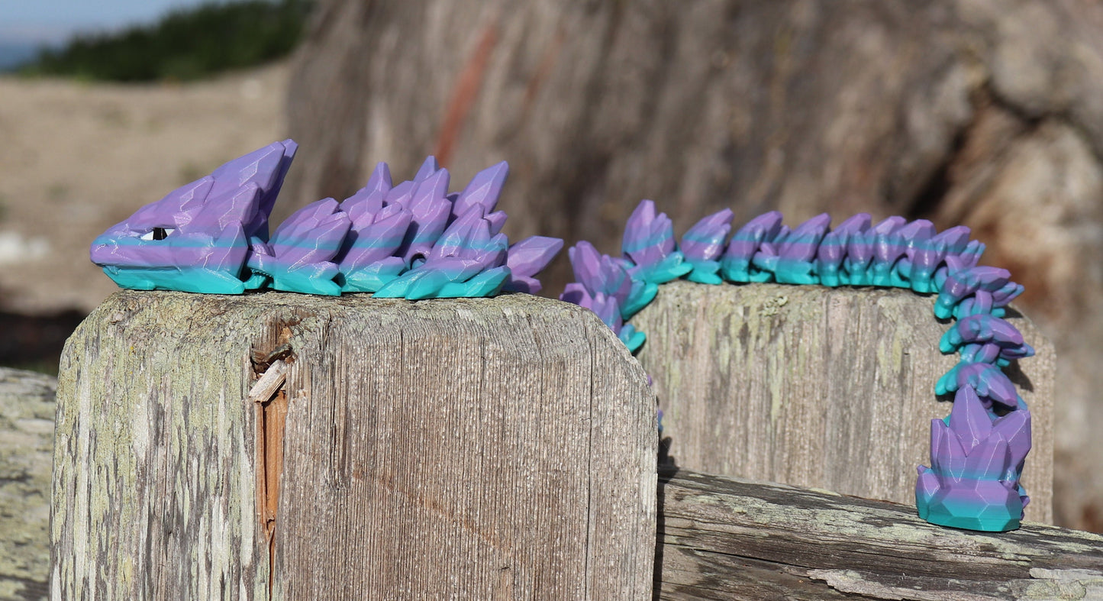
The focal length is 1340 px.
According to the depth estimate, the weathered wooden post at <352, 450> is 40.3 centimeters from the camera.
